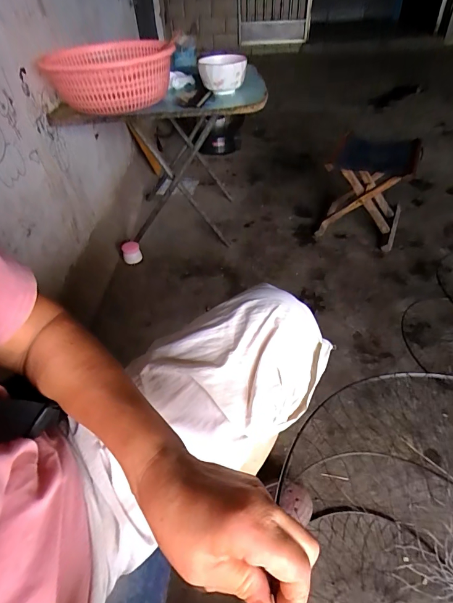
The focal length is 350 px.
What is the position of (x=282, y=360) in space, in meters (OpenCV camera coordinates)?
(0.064, 0.067, 0.395)

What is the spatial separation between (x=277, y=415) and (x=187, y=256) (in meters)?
0.892

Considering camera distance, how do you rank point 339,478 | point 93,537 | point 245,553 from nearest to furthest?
1. point 245,553
2. point 93,537
3. point 339,478

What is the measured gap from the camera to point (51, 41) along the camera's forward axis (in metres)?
0.882

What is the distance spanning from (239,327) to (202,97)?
85.0cm

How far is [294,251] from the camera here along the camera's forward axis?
1205 mm

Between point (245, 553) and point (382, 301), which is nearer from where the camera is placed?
point (245, 553)

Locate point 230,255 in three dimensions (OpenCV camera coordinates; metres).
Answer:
(0.014, -0.158, 1.190)

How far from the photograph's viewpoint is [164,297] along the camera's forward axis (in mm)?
1063

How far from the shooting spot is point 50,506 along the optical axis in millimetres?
290

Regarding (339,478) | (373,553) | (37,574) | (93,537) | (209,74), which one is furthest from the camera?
(209,74)

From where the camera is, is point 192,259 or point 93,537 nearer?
point 93,537

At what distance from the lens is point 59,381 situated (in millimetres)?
314

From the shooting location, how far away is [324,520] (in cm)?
62.5

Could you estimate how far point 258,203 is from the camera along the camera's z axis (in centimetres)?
145.0

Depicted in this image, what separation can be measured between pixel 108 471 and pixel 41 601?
13.2 cm

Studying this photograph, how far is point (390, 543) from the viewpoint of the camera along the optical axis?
59.5 cm

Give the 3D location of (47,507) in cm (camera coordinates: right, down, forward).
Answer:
(-14.7, 17.0, 28.6)

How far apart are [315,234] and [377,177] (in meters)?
0.278

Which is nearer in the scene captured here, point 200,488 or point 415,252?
point 200,488

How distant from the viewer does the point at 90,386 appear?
0.299 metres

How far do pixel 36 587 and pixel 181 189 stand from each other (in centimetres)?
108.8

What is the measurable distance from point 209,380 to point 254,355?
2.25 inches
